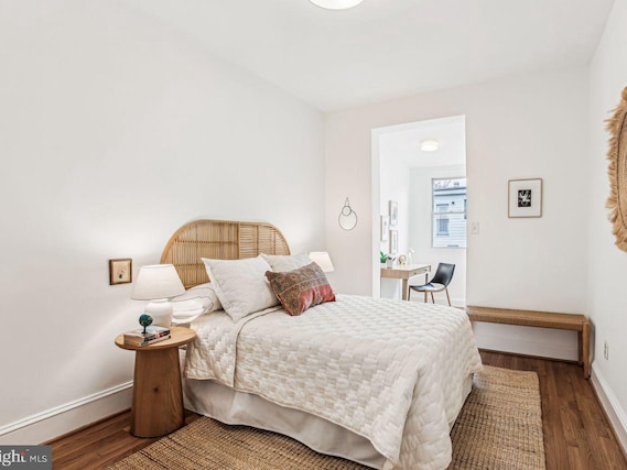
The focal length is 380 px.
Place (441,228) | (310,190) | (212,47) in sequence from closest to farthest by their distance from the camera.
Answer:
(212,47), (310,190), (441,228)

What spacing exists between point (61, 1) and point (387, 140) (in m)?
4.07

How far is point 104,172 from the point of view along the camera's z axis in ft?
7.81

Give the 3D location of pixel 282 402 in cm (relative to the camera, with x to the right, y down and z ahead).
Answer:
(-16, 90, 204)

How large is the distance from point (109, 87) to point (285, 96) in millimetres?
1920

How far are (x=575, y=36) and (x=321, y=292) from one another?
2748mm

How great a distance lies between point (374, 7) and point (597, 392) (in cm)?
309

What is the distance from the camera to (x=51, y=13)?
84.5 inches

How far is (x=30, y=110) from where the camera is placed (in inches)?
81.5

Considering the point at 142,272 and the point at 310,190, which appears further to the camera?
the point at 310,190

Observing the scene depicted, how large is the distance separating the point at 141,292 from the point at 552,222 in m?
3.44

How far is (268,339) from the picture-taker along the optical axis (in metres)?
2.16

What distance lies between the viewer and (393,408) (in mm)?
1644

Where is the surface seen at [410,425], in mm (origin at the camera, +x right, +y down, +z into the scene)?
(436, 856, 1678)

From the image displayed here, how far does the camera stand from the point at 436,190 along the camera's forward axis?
21.7ft

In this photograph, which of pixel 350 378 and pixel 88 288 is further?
pixel 88 288

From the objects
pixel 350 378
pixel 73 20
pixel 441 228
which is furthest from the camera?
pixel 441 228

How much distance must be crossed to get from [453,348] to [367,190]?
2.52m

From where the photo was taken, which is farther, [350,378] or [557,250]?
[557,250]

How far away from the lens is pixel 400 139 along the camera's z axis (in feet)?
17.5

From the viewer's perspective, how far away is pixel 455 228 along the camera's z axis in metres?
6.42

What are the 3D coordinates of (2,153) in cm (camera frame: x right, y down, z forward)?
(-156, -41, 197)

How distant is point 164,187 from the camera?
2730mm
